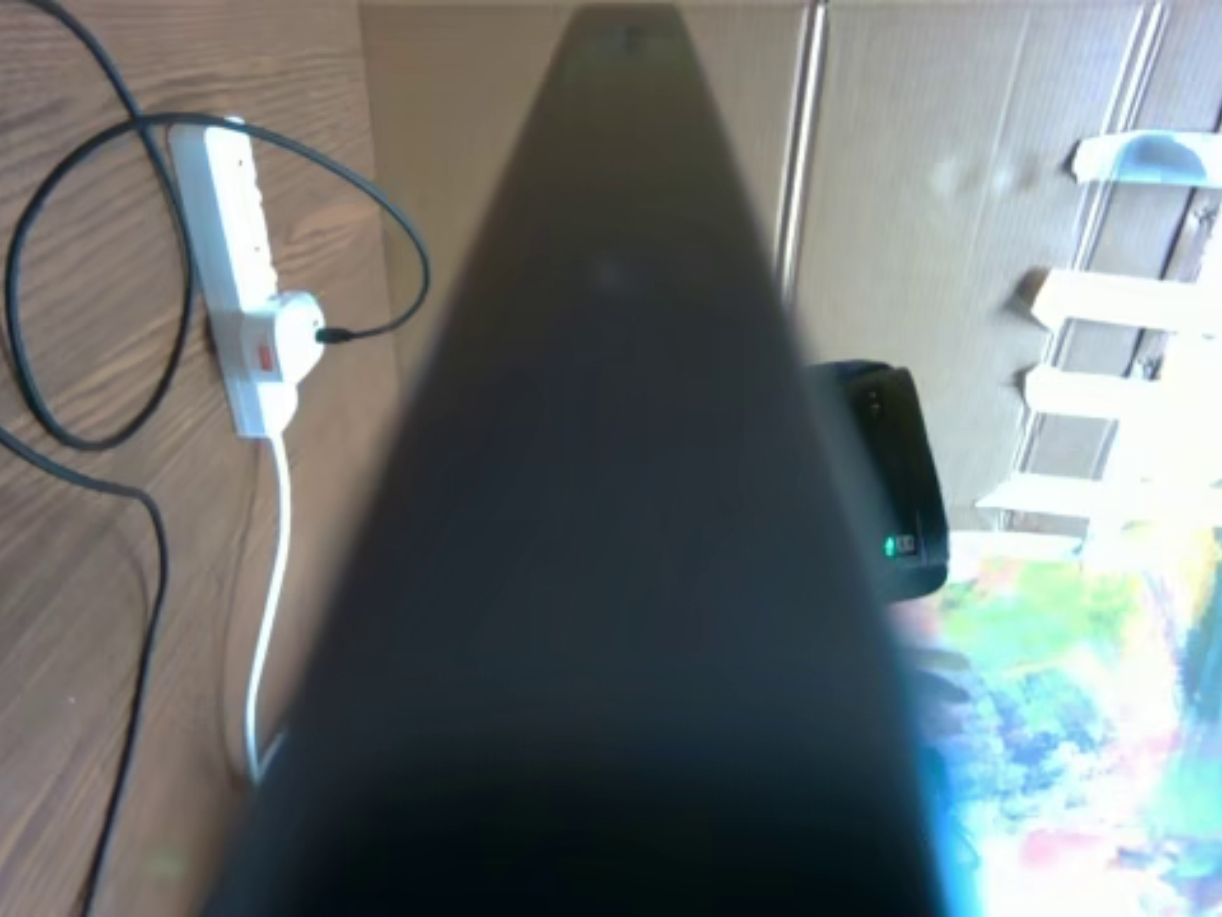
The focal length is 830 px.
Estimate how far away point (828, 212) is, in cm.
85.6
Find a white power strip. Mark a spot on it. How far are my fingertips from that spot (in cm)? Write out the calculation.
Where the fingertips would meet: pixel (543, 753), depth: about 9.5 cm
White power strip: pixel (263, 319), depth: about 51.0 cm
Ahead = object depth - fingertip depth = 51.0 - 9.5 = 41.5 cm
Right of the fingertips: about -17.7 cm
Down from the fingertips: about -12.0 cm
Distance = sqrt(ahead^2 + right^2 + down^2) = sqrt(41.5^2 + (-17.7)^2 + (-12.0)^2) = 46.7 cm
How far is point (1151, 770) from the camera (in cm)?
123.0
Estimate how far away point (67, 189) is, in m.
0.39
